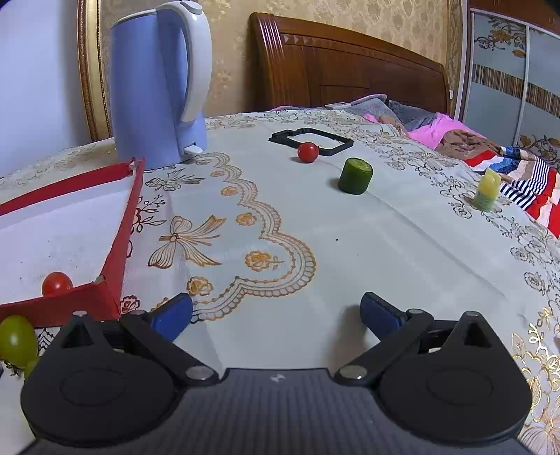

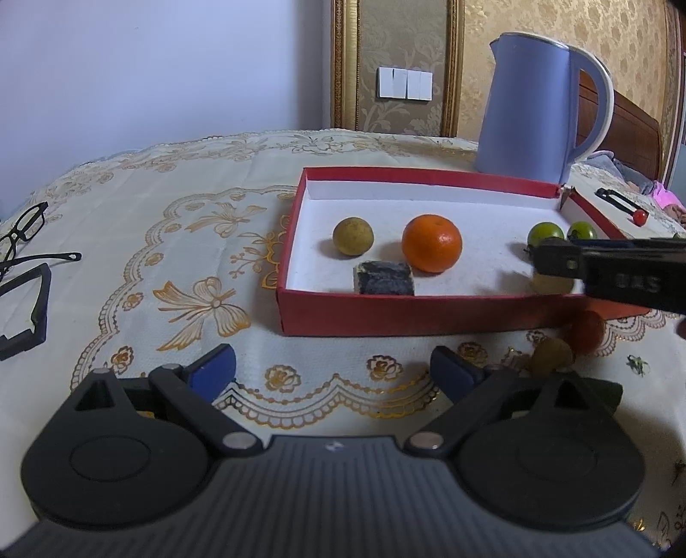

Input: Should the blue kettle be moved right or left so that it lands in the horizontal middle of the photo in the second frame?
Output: left
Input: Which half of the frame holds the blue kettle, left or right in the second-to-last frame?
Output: left
